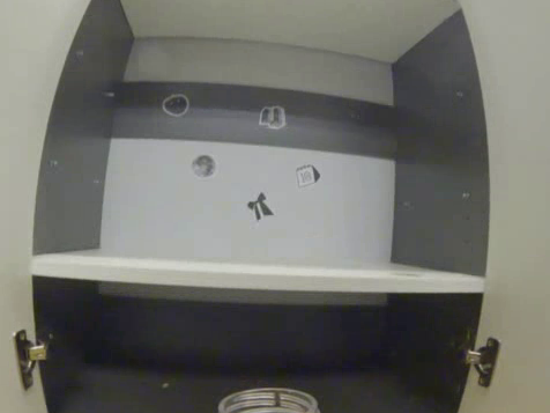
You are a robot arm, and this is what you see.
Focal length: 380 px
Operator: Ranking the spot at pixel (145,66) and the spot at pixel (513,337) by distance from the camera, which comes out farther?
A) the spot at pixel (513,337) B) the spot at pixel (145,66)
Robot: B
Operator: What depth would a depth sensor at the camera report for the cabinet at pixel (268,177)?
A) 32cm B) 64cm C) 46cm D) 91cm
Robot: B
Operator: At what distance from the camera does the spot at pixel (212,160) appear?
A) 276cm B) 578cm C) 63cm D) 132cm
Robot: C
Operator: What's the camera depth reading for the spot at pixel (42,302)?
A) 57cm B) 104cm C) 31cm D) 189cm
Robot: C
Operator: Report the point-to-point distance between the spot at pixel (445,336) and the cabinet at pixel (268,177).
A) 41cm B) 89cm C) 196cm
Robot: A
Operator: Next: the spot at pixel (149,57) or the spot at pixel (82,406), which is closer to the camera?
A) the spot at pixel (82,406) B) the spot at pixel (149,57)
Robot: A
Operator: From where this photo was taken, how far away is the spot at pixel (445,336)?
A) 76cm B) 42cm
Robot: B
